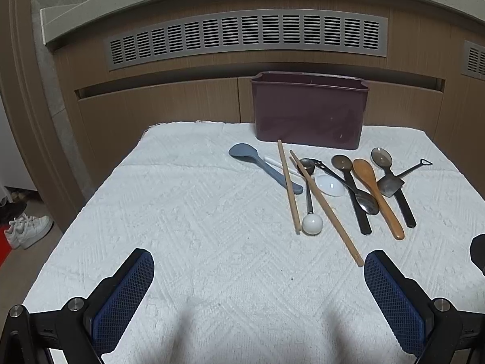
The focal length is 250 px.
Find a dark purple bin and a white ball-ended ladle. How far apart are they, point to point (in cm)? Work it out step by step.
Dark purple bin: pixel (310, 109), depth ≈ 36.5 cm
White ball-ended ladle: pixel (312, 223), depth ≈ 23.9 cm
Offset in the image plane ≈ 15.0 cm
Depth offset = 36.5 − 23.9 = 12.6 cm
Straight-line distance = √(offset in the image plane² + depth offset²) = √(15.0² + 12.6²) = 19.6 cm
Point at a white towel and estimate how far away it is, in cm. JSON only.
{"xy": [185, 227], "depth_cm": 25.8}
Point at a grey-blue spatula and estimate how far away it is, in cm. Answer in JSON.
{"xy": [271, 172], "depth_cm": 33.1}
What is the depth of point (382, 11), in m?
0.336
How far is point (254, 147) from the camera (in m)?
0.402
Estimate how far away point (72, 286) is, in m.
0.182
